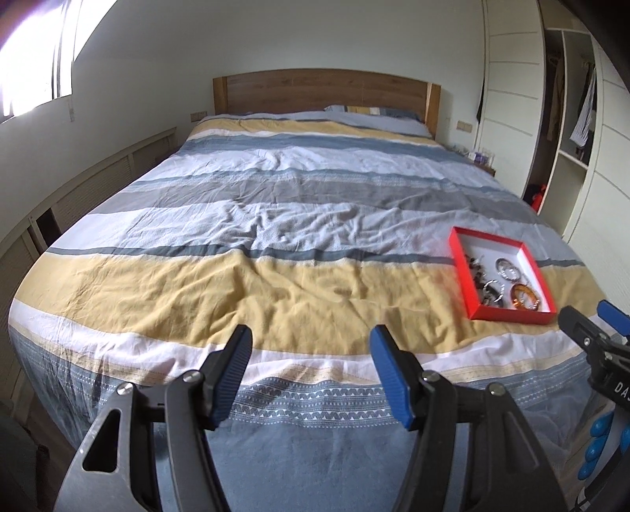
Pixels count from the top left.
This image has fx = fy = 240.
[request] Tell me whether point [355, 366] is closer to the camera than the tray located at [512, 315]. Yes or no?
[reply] Yes
